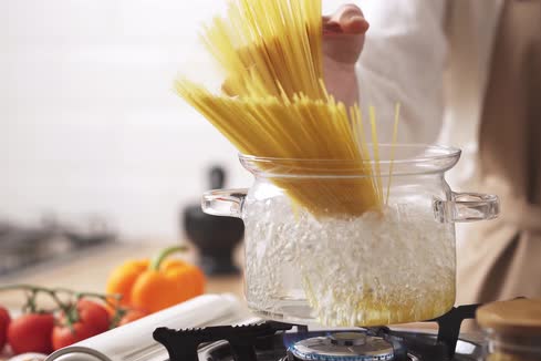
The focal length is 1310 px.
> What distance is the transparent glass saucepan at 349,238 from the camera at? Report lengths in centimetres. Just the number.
88.5
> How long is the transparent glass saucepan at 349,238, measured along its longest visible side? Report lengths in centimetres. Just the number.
19.8
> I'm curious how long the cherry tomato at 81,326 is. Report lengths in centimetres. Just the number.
5.6
